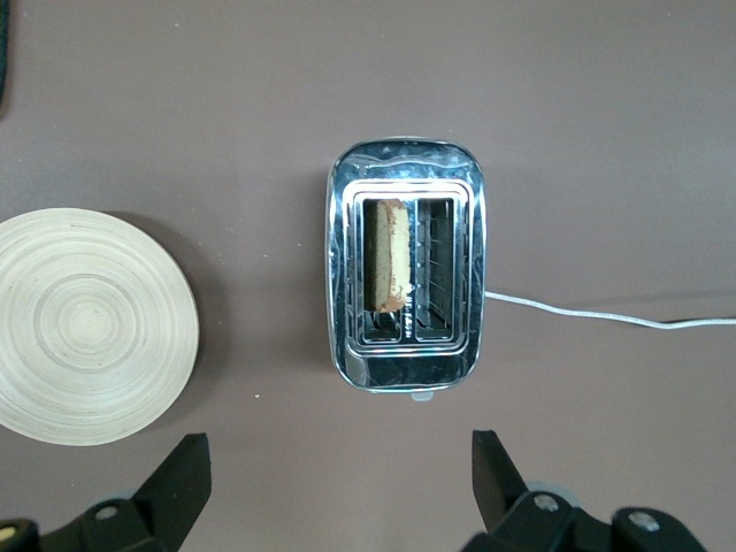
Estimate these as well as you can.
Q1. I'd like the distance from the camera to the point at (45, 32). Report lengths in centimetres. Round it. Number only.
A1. 54

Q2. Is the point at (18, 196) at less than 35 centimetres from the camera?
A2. No.

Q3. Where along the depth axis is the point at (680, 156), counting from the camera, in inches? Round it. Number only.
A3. 25

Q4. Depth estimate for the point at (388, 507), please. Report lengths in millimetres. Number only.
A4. 656

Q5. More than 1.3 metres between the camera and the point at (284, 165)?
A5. No.

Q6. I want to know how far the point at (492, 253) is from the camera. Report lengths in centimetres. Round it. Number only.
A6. 62

